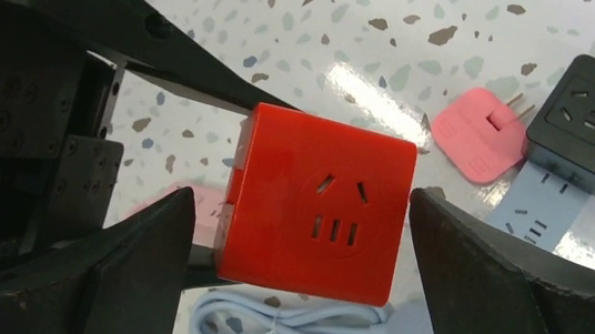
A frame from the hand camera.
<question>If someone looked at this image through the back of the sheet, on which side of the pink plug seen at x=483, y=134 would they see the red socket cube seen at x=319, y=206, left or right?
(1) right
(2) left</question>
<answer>1</answer>
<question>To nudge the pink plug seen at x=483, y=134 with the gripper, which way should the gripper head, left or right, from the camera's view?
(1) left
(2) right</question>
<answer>2</answer>
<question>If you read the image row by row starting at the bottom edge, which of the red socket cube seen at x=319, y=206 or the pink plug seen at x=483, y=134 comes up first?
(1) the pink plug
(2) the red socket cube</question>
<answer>2</answer>
